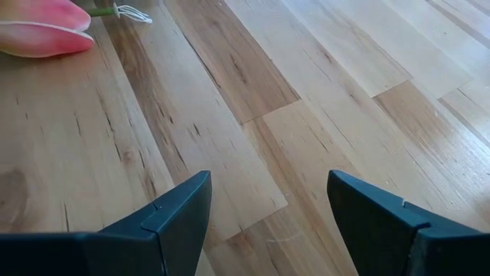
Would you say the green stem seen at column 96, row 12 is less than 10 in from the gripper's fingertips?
yes
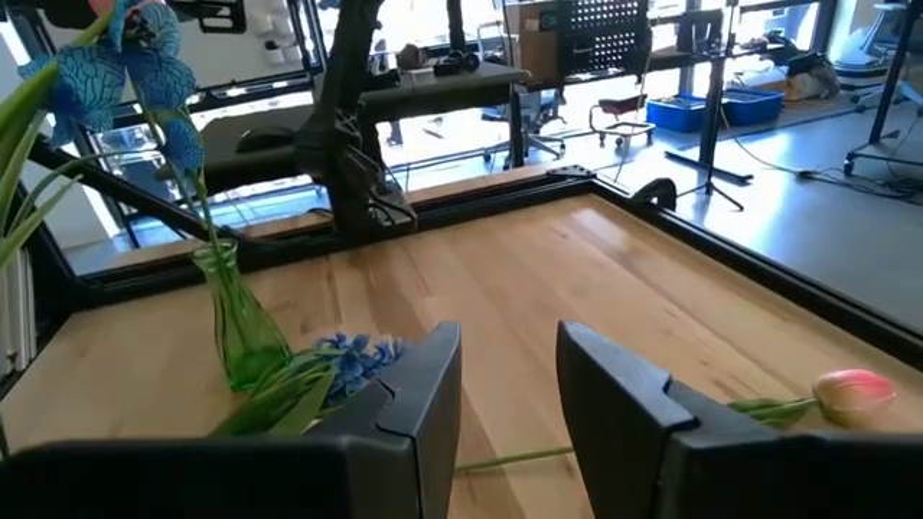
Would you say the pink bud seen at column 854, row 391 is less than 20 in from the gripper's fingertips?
yes
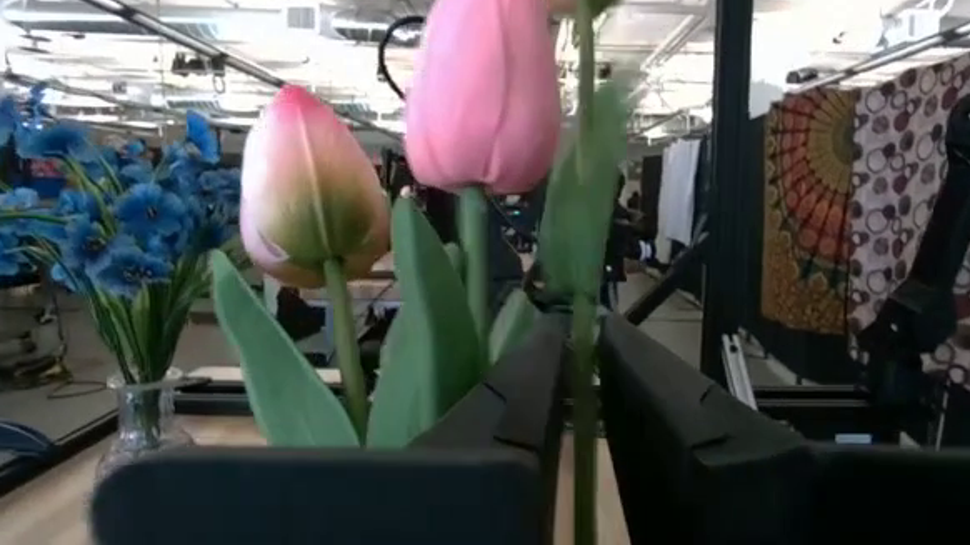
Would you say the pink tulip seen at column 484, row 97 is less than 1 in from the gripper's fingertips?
no
